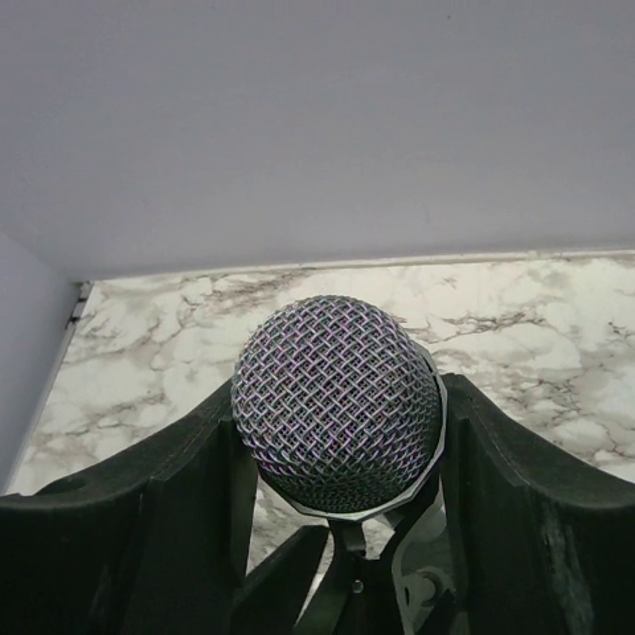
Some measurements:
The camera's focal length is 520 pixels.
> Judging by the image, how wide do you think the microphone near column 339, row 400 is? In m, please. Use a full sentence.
The microphone near column 339, row 400 has a width of 0.049 m.
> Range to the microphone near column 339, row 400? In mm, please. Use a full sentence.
The microphone near column 339, row 400 is at a depth of 112 mm.
